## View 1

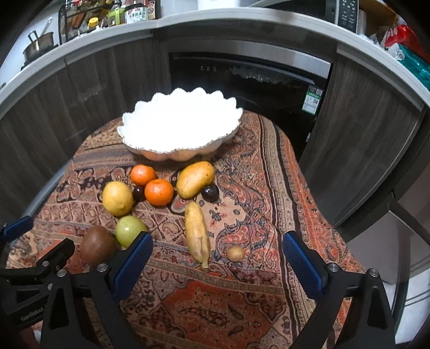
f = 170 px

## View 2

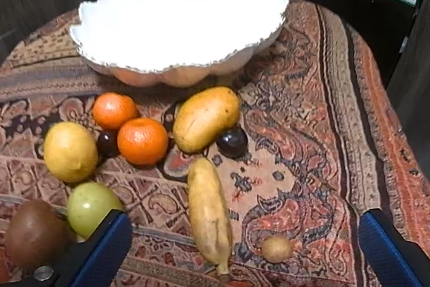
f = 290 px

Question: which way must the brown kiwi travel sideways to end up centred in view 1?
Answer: right

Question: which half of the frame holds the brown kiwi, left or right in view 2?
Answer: left

